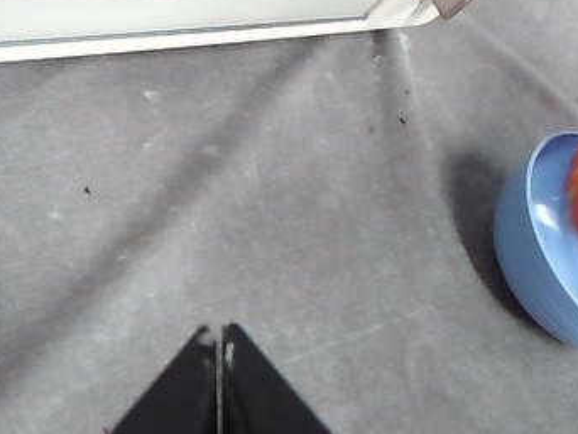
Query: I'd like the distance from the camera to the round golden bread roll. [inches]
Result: can't see any round golden bread roll
Query: Find a bowl. Give the pixel, then the depth in inches.
Result: column 563, row 303, 16.9 in
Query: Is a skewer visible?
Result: nope
